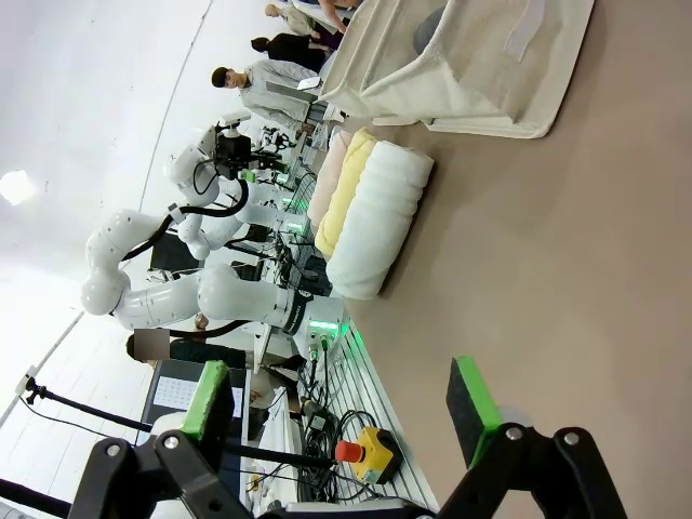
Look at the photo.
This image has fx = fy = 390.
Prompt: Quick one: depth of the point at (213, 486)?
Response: 0.087m.

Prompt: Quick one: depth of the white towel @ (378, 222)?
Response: 0.487m.

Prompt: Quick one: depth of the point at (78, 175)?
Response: 4.006m.

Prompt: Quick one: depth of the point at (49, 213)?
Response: 3.991m.

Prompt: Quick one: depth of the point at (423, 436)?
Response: 0.351m.

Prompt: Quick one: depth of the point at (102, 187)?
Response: 4.161m.

